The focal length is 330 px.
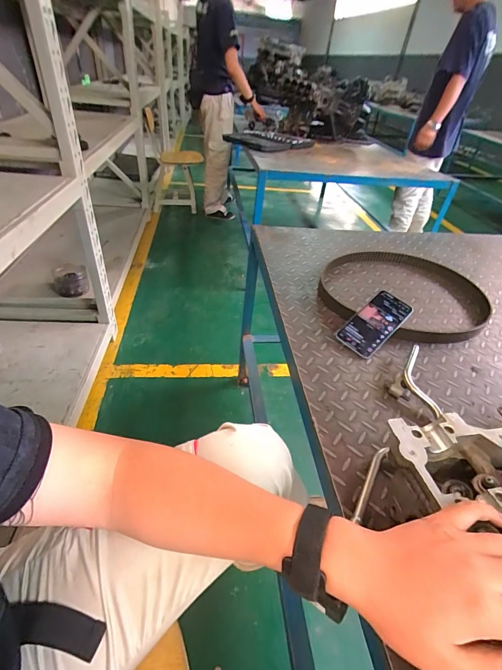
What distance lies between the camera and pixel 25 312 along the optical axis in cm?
133.7

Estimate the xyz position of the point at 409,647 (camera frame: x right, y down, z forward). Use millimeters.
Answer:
(105, 206, 220)

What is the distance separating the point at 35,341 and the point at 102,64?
5.168ft

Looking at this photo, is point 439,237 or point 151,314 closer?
point 439,237

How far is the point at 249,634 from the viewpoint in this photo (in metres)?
0.787

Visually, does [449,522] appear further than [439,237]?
No

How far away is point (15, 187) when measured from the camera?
91.2cm

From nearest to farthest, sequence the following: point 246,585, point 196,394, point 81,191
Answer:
1. point 246,585
2. point 81,191
3. point 196,394

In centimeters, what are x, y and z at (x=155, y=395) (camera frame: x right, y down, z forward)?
(-38.6, 24.6, 135.4)

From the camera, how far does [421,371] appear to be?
591 millimetres

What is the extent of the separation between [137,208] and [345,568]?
7.403 feet

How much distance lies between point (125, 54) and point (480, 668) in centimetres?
239.7

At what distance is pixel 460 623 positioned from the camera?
0.693ft

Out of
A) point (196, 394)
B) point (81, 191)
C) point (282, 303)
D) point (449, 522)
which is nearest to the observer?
point (449, 522)

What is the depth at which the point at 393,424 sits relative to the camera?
345 millimetres

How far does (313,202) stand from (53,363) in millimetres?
2126

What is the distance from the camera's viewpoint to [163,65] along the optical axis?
215.4cm

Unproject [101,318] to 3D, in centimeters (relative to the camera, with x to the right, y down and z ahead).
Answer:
(-61.8, -6.8, 138.3)

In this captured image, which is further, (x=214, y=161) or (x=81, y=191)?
(x=214, y=161)

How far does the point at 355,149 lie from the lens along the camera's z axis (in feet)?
5.064

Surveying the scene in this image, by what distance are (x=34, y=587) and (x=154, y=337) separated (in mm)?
1259

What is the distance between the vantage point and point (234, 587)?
2.849ft

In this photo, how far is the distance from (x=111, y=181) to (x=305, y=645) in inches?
97.97
